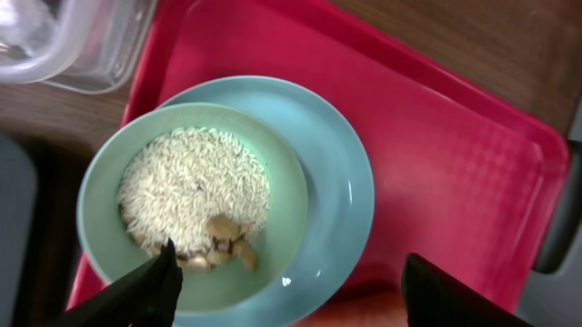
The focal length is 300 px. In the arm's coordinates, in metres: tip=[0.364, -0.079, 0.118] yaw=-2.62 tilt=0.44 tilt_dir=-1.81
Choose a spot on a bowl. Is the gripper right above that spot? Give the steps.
Bowl: at (219, 287)
Spot straight below the gripper: (240, 191)
Error right in the picture: about -0.017 m
Error up in the picture: about -0.054 m
Picture right, in the arm's axes = (cos(yaw), sin(yaw)) = (cos(-2.62), sin(-2.62)) = (-0.867, -0.498)
Picture up, in the arm's axes = (-sin(yaw), cos(yaw)) = (0.498, -0.867)
Move = error right * picture right + error up * picture up = -0.017 * (-0.867, -0.498) + (-0.054) * (0.498, -0.867) = (-0.012, 0.055) m
Target = tip + move = (0.364, -0.079) + (-0.012, 0.055) = (0.352, -0.024) m
Length of the move = sqrt((-0.012)^2 + 0.055^2) = 0.056 m
Lined up (within 0.02 m)? 0.056 >= 0.02, so no
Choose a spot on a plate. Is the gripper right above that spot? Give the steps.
Plate: at (282, 104)
Spot straight below the gripper: (240, 191)
Error right in the picture: about 0.032 m
Error up in the picture: about 0.059 m
Picture right, in the arm's axes = (cos(yaw), sin(yaw)) = (cos(-2.62), sin(-2.62)) = (-0.867, -0.498)
Picture up, in the arm's axes = (-sin(yaw), cos(yaw)) = (0.498, -0.867)
Move = error right * picture right + error up * picture up = 0.032 * (-0.867, -0.498) + 0.059 * (0.498, -0.867) = (0.002, -0.067) m
Target = tip + move = (0.364, -0.079) + (0.002, -0.067) = (0.366, -0.146) m
Length of the move = sqrt(0.002^2 + (-0.067)^2) = 0.067 m
Lined up (within 0.02 m)? 0.067 >= 0.02, so no
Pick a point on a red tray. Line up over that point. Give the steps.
Red tray: at (469, 160)
Spot straight below the gripper: (240, 191)
Error right in the picture: about 0.220 m
Error up in the picture: about 0.012 m
Picture right, in the arm's axes = (cos(yaw), sin(yaw)) = (cos(-2.62), sin(-2.62)) = (-0.867, -0.498)
Picture up, in the arm's axes = (-sin(yaw), cos(yaw)) = (0.498, -0.867)
Move = error right * picture right + error up * picture up = 0.220 * (-0.867, -0.498) + 0.012 * (0.498, -0.867) = (-0.185, -0.120) m
Target = tip + move = (0.364, -0.079) + (-0.185, -0.120) = (0.179, -0.199) m
Length of the move = sqrt((-0.185)^2 + (-0.120)^2) = 0.221 m
Already lined up (within 0.02 m)? 0.221 >= 0.02, so no
